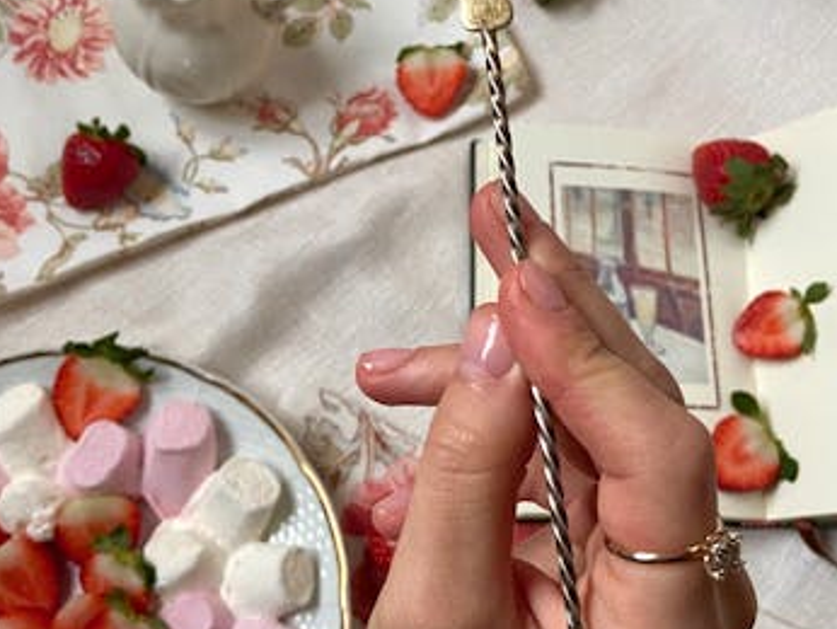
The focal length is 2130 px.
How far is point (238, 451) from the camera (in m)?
0.587
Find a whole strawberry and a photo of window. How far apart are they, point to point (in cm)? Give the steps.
Whole strawberry: at (741, 182), depth ≈ 62.0 cm
Photo of window: at (644, 260), depth ≈ 62.1 cm
Difference across the image ≈ 3.6 cm
Depth difference = 62.1 - 62.0 = 0.1 cm
Distance = √(difference across the image² + depth difference²) = √(3.6² + 0.1²) = 3.6 cm
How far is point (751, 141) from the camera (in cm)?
63.4
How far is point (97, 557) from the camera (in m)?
0.570
